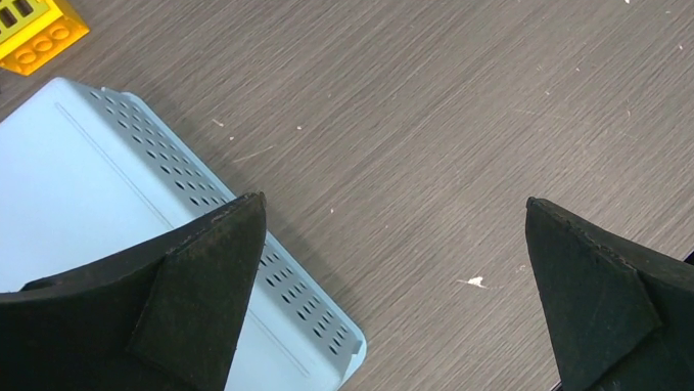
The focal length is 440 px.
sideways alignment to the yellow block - Left 287 millimetres
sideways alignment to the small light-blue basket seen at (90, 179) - Left 189 millimetres
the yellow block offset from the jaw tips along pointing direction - 209 millimetres
